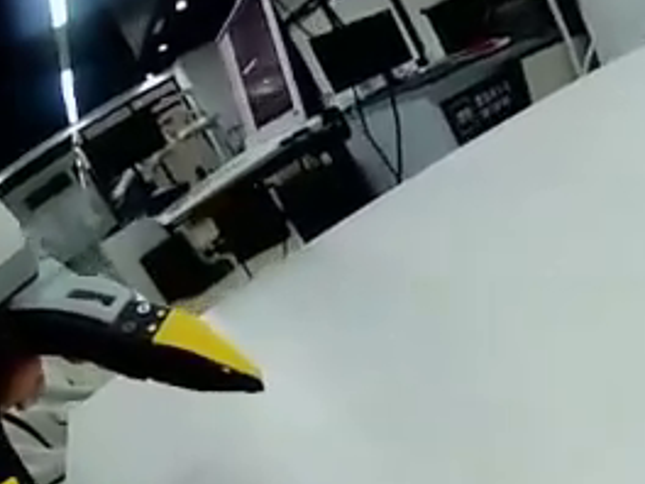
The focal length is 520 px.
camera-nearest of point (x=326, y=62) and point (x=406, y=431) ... point (x=406, y=431)
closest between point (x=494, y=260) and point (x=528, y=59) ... point (x=494, y=260)
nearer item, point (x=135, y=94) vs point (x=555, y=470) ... point (x=555, y=470)
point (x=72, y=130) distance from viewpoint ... 4.53 metres
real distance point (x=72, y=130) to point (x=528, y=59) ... 4.10 metres
